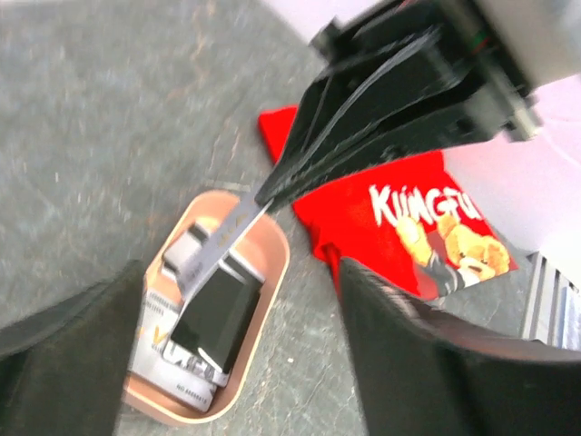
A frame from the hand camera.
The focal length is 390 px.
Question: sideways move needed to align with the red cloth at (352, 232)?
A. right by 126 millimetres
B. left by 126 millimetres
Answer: A

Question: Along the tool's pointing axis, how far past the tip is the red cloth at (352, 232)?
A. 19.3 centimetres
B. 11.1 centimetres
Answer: A

